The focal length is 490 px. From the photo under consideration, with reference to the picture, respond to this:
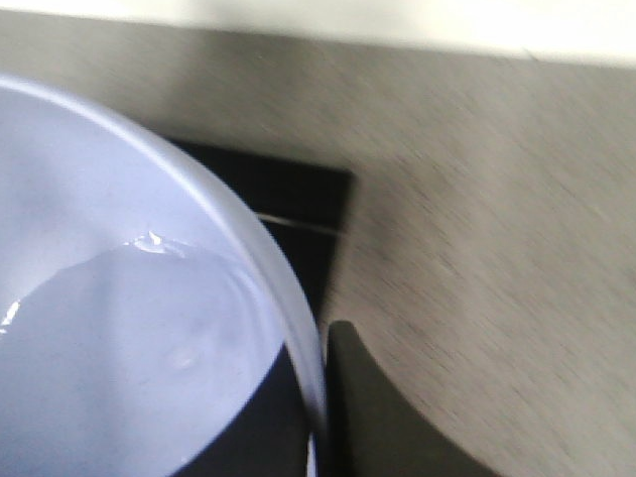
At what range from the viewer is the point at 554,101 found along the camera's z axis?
0.342 meters

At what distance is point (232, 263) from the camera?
0.471 ft

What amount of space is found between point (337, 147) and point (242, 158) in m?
0.076

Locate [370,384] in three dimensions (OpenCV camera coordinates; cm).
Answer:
(0.9, 2.5, 8.6)

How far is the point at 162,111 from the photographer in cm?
42.6

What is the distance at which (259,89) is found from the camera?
407 mm

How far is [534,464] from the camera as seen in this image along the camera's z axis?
11.02 inches

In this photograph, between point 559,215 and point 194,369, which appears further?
point 559,215

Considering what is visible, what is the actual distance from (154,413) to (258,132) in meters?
0.283

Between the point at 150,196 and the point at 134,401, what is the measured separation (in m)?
0.063

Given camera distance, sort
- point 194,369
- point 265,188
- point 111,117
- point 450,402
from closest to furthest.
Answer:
1. point 111,117
2. point 194,369
3. point 450,402
4. point 265,188

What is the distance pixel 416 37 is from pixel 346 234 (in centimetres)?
16.5

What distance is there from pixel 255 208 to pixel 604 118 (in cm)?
25.1

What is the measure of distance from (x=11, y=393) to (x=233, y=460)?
11.9 cm

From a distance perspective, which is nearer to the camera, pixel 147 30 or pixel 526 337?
pixel 526 337

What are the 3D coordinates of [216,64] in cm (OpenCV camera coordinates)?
(-8.8, -15.0, 42.4)

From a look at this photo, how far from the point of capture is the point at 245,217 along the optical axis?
11.1 cm

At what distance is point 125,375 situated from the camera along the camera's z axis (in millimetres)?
151

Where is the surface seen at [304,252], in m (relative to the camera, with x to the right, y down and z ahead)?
(-0.010, 0.010, 0.358)

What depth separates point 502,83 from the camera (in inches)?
13.99

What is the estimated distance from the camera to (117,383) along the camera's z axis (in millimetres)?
151

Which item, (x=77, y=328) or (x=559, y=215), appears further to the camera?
(x=559, y=215)

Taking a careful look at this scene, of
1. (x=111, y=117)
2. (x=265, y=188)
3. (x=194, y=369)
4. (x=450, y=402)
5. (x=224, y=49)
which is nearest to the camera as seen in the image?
(x=111, y=117)
